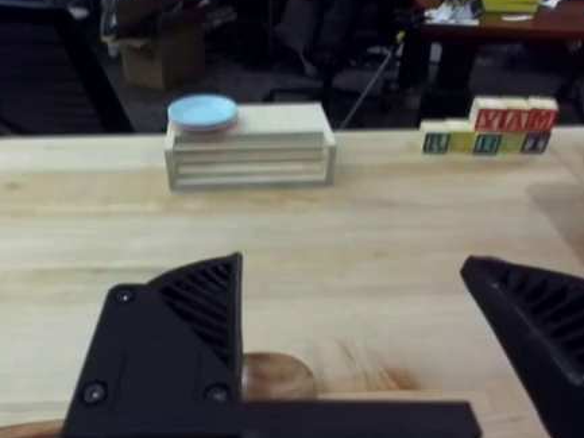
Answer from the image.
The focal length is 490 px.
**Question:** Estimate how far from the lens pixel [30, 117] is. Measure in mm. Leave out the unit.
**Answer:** 1046

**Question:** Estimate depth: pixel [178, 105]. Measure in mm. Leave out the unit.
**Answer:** 561

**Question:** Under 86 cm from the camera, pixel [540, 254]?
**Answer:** Yes

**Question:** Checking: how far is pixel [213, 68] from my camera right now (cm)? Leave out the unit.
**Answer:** 352.4

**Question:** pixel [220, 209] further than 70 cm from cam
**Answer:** No

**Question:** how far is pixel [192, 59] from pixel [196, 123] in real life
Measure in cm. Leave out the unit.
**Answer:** 302.1

